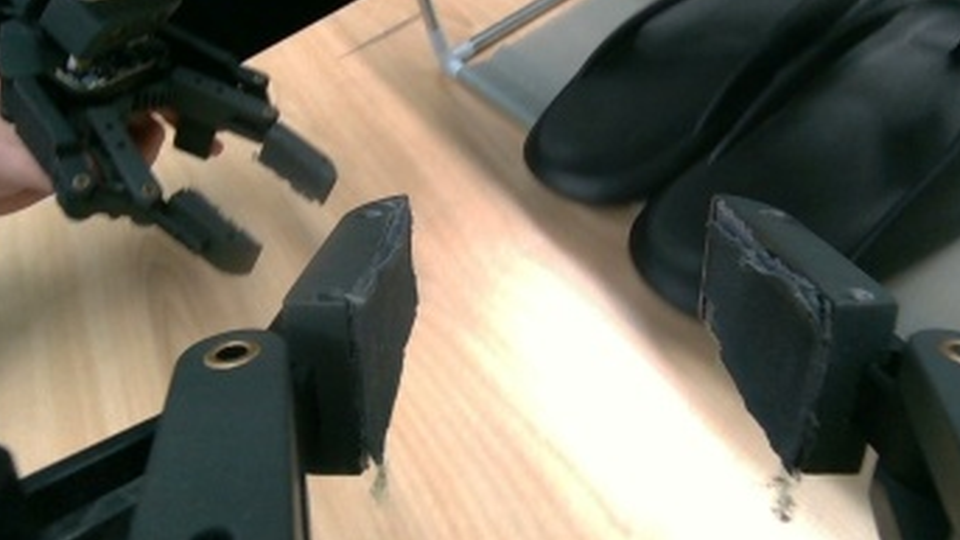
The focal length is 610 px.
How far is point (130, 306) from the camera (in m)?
0.361
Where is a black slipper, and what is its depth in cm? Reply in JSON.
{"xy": [939, 104], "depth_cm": 27.1}
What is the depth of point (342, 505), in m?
0.258
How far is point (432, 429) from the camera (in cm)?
27.1
